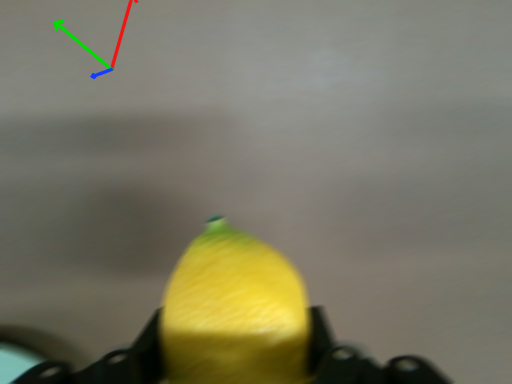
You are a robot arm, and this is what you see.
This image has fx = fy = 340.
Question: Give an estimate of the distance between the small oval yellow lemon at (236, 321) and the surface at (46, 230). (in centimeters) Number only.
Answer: 26.1

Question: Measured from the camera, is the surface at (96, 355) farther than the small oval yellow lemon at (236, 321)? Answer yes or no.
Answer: Yes

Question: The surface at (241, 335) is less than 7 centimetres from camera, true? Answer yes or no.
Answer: No

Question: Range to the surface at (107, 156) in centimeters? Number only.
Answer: 29.1

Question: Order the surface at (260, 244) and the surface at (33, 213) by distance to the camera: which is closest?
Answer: surface at (260, 244)

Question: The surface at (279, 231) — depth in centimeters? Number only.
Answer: 32.8

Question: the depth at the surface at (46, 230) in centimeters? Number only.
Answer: 30.2

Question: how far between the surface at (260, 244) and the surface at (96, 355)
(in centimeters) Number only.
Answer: 30.0

